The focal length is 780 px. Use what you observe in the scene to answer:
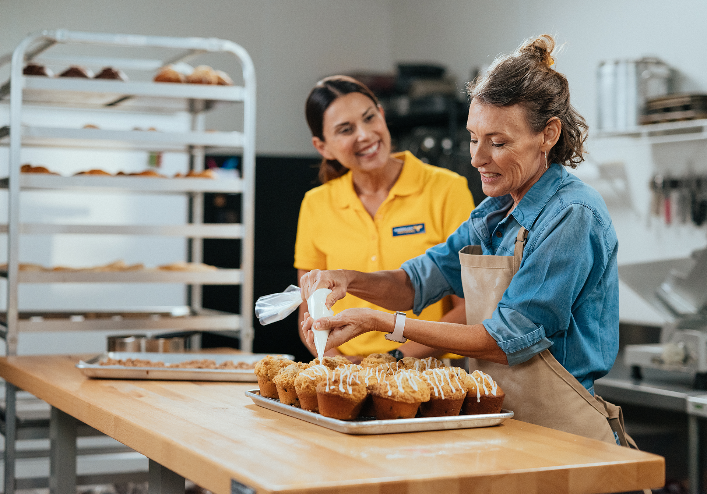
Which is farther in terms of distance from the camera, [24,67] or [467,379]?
[24,67]

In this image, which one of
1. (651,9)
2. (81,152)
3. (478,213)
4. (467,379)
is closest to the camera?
(467,379)

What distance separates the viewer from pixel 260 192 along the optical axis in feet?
17.9

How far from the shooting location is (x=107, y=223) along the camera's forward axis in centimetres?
491

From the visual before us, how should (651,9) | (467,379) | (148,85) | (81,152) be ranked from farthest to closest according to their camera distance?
(81,152), (651,9), (148,85), (467,379)

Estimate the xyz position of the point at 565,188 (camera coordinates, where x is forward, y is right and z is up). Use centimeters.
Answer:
(165, 45, 13)

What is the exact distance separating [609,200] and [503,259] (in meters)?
2.97

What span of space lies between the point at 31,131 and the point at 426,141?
9.51ft

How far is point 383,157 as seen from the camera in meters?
2.43

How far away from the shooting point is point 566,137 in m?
1.70

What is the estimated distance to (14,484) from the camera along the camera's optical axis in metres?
2.79

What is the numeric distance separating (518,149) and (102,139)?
180 centimetres

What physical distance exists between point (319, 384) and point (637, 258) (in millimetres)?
3136

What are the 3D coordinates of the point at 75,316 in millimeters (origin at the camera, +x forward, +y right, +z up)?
(3084, -1104, -276)

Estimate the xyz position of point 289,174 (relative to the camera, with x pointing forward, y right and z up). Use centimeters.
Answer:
(550, -45, 52)

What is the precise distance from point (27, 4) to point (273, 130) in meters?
1.94

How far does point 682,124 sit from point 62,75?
104 inches

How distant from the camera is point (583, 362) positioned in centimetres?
161

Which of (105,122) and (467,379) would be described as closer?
(467,379)

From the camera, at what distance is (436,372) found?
1557 mm

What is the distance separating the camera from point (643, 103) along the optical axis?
12.5 feet

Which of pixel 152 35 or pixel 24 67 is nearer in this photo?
pixel 24 67

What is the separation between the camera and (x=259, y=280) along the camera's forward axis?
5.37 metres
